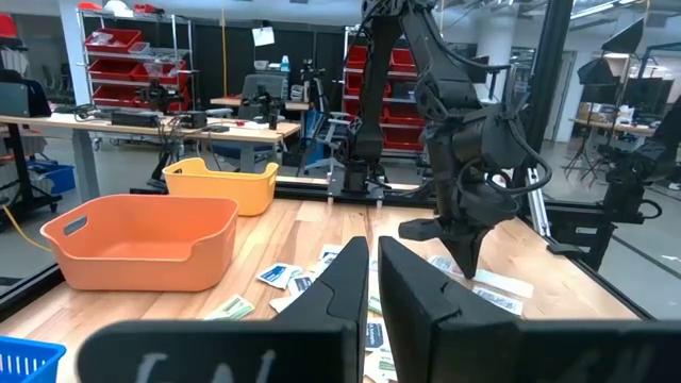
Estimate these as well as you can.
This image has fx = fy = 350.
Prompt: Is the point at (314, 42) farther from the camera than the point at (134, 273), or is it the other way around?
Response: the point at (314, 42)

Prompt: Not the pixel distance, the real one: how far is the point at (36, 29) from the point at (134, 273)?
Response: 5.50 metres

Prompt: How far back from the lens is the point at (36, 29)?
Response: 4.12 metres

